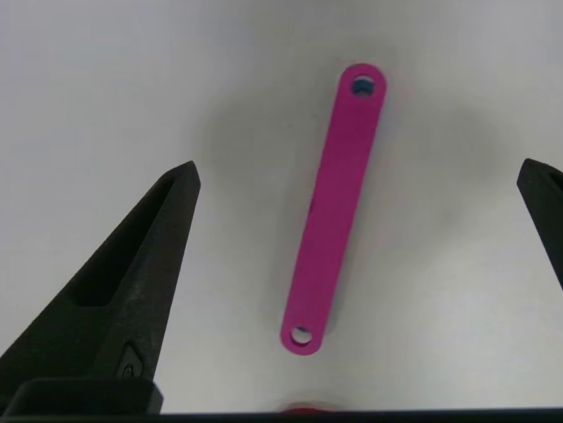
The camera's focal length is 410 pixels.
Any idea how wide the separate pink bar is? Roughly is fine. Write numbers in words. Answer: two centimetres
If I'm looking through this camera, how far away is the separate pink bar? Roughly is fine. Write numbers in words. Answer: seventeen centimetres
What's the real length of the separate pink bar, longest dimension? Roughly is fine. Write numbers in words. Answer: thirteen centimetres
